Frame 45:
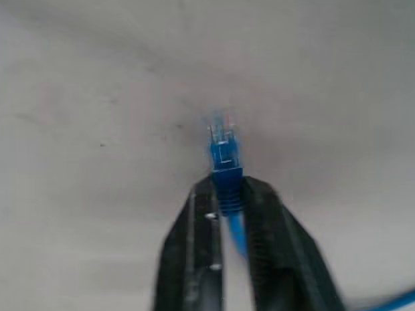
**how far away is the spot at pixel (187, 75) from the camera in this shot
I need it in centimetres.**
9.0 cm

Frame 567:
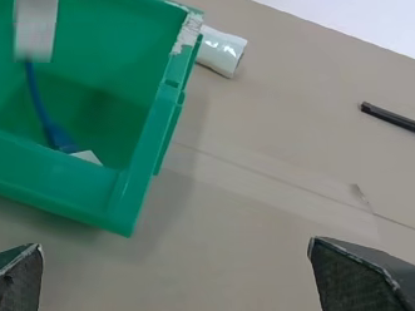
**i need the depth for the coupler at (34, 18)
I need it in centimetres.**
25.2 cm

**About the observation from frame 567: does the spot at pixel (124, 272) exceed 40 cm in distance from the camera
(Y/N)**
N

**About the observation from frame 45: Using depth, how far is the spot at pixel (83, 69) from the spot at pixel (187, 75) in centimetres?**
3.4 cm

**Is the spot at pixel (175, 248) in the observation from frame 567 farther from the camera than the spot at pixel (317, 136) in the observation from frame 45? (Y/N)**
Y

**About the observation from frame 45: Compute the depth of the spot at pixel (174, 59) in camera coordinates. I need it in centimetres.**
8.7 cm

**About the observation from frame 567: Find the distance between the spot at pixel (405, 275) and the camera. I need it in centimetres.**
7.8 cm

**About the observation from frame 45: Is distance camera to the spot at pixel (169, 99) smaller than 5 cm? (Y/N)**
N

